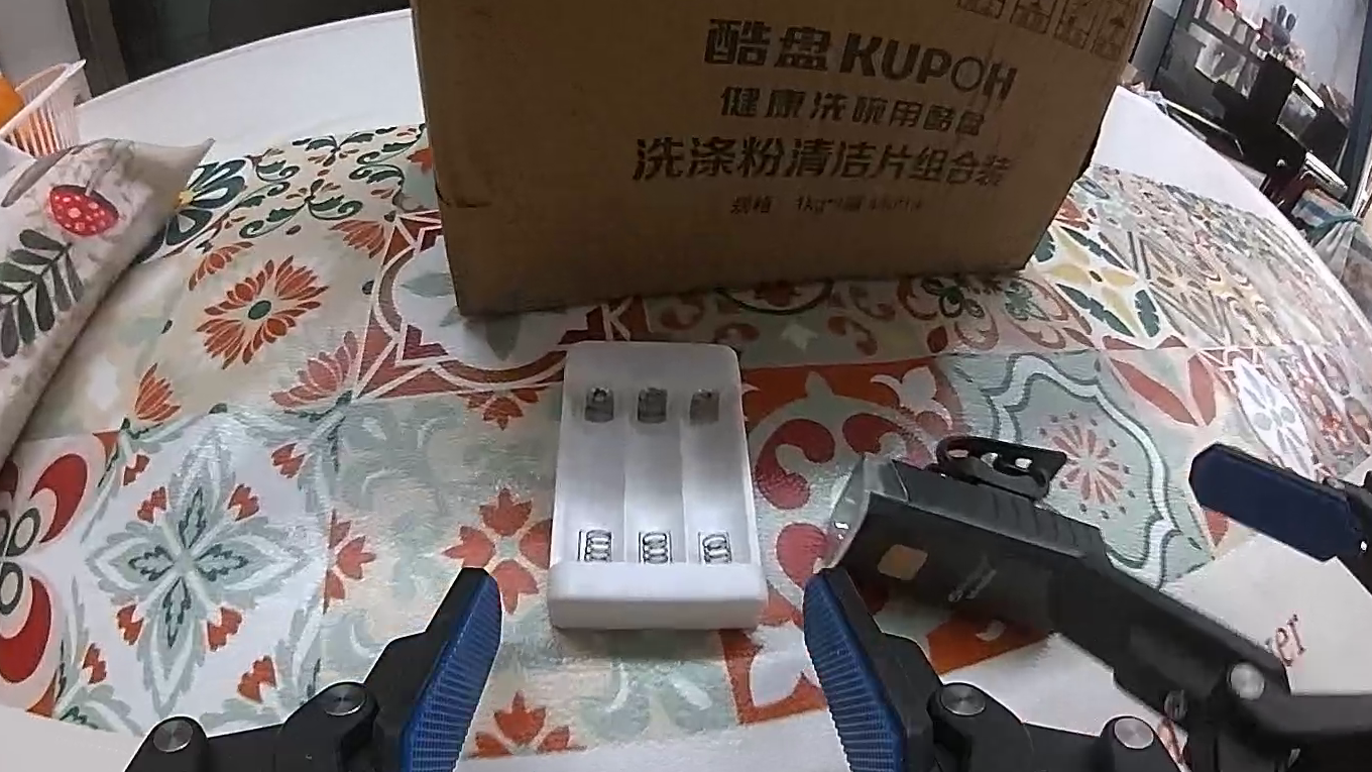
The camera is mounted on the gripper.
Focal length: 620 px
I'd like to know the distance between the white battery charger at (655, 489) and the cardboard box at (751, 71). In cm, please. roughly 10.7 centimetres
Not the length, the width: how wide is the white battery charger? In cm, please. roughly 4.7 centimetres
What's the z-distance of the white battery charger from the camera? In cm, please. roughly 14.6 centimetres
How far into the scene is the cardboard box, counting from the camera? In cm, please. roughly 13.6 centimetres
